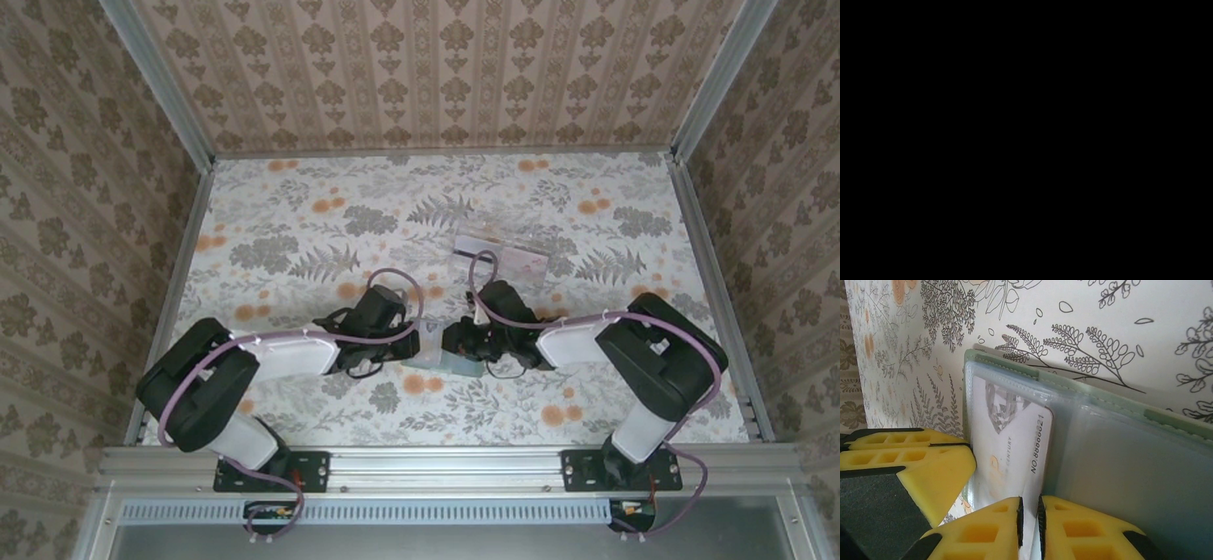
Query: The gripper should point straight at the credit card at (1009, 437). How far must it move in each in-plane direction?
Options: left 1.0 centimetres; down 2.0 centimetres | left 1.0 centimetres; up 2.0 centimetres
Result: left 1.0 centimetres; up 2.0 centimetres
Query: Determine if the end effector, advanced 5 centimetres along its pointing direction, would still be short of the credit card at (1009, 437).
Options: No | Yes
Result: No
